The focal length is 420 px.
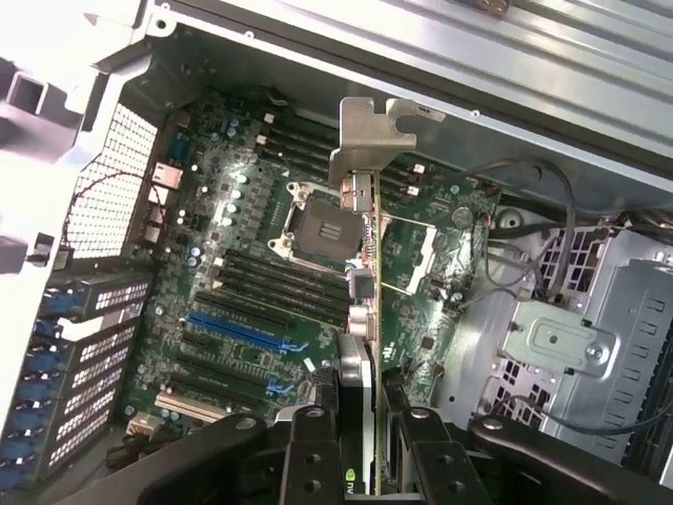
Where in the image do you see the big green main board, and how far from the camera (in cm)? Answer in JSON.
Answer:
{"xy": [210, 210], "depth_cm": 38.4}

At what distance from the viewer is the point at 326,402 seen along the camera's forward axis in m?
0.121

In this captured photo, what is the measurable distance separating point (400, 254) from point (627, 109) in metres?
0.279

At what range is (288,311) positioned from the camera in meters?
0.378

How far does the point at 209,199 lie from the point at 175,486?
1.087 feet

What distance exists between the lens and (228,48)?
0.852 ft

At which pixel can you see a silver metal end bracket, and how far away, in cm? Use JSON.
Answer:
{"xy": [369, 138], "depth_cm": 13.0}

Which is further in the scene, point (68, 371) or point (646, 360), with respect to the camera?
point (646, 360)

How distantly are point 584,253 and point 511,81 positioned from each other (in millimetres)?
186

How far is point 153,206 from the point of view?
0.367 m

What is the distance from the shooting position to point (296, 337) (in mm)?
390

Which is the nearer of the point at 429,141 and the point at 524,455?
the point at 524,455

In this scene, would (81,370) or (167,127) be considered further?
(167,127)

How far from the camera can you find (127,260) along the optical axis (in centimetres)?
36.0

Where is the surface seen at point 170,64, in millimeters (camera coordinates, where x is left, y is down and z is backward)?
(110, -129, -274)

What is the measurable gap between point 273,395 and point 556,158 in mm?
307

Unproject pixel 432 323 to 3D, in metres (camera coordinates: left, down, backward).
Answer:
(-0.093, 0.063, -0.394)

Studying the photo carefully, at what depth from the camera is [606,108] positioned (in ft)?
1.362

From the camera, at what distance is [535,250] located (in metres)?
0.409
